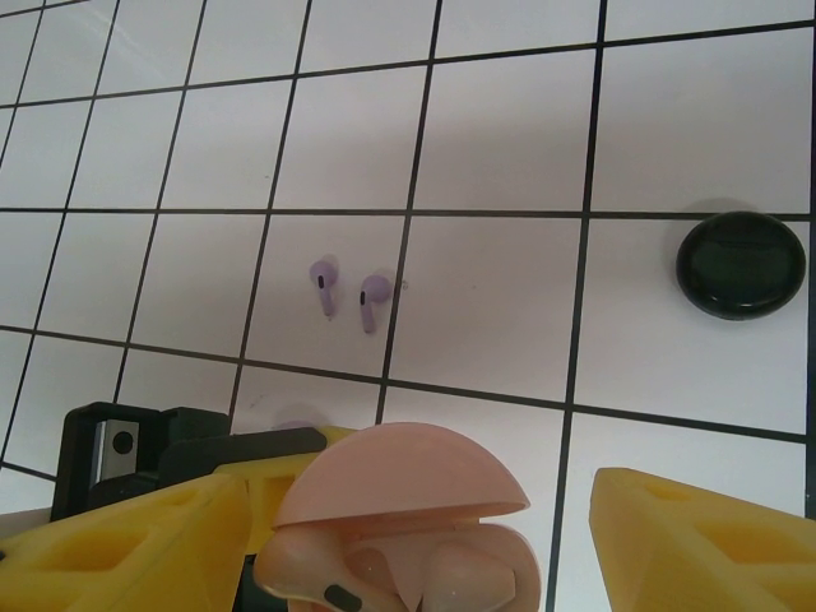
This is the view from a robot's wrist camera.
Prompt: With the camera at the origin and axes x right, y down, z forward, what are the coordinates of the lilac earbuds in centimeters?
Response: (-1.8, -1.2, 28.9)

